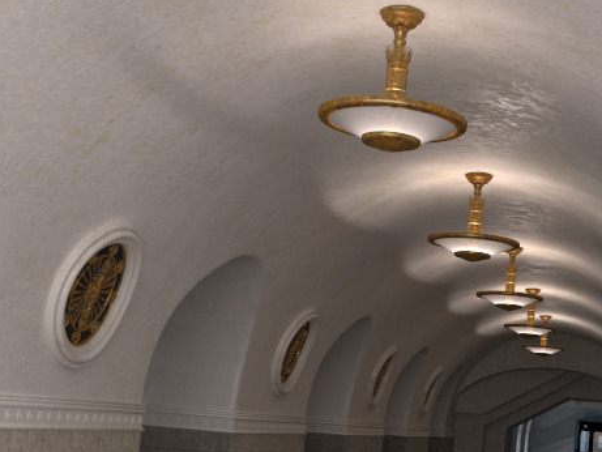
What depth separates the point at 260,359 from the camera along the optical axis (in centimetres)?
1413

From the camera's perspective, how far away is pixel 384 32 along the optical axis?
8.37 meters

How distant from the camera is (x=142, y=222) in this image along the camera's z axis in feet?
31.9

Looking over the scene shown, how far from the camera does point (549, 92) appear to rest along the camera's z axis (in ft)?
29.1

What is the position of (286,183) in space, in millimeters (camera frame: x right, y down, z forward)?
(-130, -401, 11265)

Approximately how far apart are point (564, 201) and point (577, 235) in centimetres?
198

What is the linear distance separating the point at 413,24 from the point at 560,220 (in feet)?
22.1

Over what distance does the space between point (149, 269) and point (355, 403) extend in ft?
32.8

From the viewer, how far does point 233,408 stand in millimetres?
13531

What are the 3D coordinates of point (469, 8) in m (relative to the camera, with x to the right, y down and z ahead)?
(1.10, -1.42, 7.65)

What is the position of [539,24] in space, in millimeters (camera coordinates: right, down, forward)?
(1533, -1296, 7453)

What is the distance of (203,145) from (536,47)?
2.89 metres

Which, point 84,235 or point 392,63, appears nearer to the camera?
point 392,63

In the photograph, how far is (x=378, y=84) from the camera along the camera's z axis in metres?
9.51

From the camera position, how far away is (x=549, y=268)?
1874 cm

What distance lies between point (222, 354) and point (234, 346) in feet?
0.59

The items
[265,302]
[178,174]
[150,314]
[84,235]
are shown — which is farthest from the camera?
[265,302]

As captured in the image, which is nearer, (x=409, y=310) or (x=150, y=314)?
(x=150, y=314)

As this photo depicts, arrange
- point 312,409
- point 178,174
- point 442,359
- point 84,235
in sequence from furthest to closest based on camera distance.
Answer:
point 442,359
point 312,409
point 178,174
point 84,235

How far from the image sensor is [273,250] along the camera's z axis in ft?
41.3

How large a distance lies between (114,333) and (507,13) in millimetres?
4535

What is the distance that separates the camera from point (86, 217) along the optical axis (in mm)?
8900
